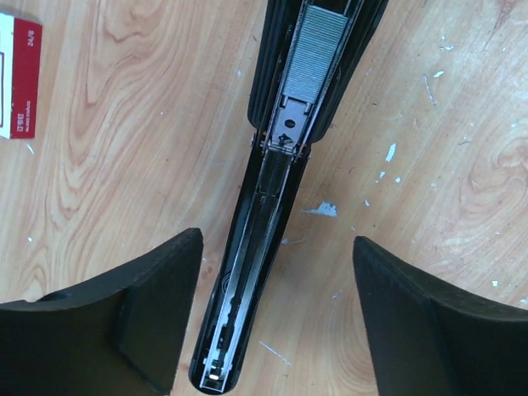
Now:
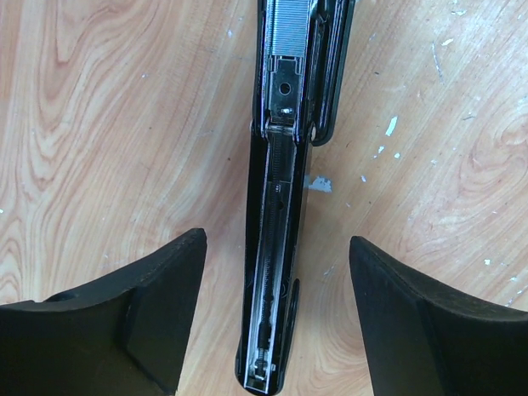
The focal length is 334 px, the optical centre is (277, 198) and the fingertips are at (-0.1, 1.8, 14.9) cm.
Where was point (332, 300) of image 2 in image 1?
[342, 323]
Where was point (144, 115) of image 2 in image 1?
[161, 148]
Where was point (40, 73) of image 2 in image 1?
[71, 114]
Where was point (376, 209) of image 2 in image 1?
[380, 231]
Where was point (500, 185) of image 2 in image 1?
[501, 206]
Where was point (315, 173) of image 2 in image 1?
[320, 198]
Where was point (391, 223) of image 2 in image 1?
[396, 245]
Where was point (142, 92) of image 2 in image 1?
[160, 127]
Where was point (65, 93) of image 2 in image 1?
[92, 130]
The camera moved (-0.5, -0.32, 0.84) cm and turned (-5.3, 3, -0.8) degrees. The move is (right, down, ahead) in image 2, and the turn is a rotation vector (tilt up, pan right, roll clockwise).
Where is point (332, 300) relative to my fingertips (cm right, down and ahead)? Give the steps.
Match in image 1: (342, 323)
Lens distortion: small
With the camera's turn undone = (342, 323) rotated by (5.3, -3, 0.8) degrees = (321, 289)
Shift in x = 321 − 332 = -11 px
Pixels from centre = 321 − 277 = 44 px
Depth = (focal length × move right − pixels from centre × move ahead) / shift = (334 × (-0.5) − 44 × 0.84) / (-11) = (-167 − 36.96) / (-11) = -203.96 / (-11) = 18.5 cm
Right of the camera = (x − centre x) × depth / focal length = (332 − 277) × 18.5 / 334 = 3.0 cm
Down from the camera = (y − centre y) × depth / focal length = (300 − 198) × 18.5 / 334 = 5.6 cm
Offset = (right, down, depth) − fingertips = (3.0, 5.6, 18.5) − (-0.1, 1.8, 14.9) = (3.1, 3.8, 3.6) cm
Between the fingers? no
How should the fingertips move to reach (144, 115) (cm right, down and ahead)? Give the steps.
Match in image 1: (161, 148)
Lens distortion: small
With the camera's turn undone = (161, 148) rotated by (5.3, -3, 0.8) degrees = (140, 113)
Shift in x = 140 − 144 = -4 px, too small to triangulate
Depth ≈ 17.0 cm
Right of the camera = (x − centre x) × depth / focal length = (144 − 277) × 17.0 / 334 = -6.8 cm
Down from the camera = (y − centre y) × depth / focal length = (115 − 198) × 17.0 / 334 = -4.2 cm
Offset = (right, down, depth) − fingertips = (-6.8, -4.2, 17.0) − (-0.1, 1.8, 14.9) = (-6.7, -6.0, 2.1) cm
Between the fingers? no
